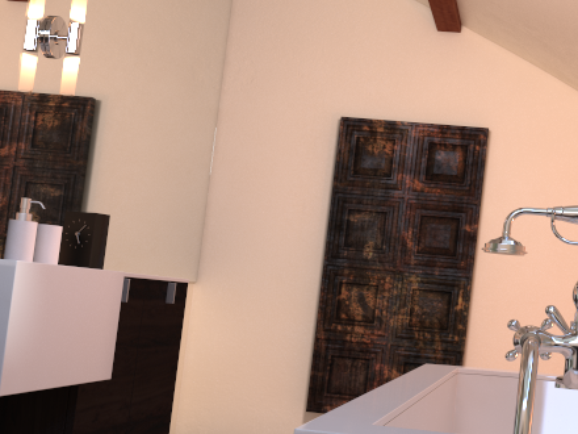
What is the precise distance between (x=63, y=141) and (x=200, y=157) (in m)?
1.43

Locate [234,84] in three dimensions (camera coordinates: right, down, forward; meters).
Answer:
(-0.24, -0.58, 5.25)

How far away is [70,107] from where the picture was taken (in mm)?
3664

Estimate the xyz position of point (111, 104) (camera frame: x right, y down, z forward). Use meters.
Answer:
(-0.59, -0.37, 3.99)

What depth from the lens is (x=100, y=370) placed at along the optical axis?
2.87 meters

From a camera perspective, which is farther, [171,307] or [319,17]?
[319,17]

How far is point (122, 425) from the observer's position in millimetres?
3314

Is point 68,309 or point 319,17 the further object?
point 319,17

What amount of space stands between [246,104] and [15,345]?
9.72ft

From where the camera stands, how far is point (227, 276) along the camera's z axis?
16.9ft

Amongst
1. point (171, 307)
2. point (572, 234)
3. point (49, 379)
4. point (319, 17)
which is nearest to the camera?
point (49, 379)

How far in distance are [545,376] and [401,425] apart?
61.5 inches

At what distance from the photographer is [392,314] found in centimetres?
494

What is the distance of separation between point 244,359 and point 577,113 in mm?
1795

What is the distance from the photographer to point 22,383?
2.44 metres

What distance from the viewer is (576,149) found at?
491cm

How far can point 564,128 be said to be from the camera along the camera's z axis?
494cm

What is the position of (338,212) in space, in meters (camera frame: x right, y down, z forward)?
(0.21, -0.02, 5.03)

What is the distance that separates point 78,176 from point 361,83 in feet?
5.72

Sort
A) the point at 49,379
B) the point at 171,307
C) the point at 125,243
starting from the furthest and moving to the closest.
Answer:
the point at 125,243 → the point at 171,307 → the point at 49,379

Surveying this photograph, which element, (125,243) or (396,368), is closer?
(125,243)

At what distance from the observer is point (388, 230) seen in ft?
16.4

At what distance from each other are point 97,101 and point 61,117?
29 centimetres
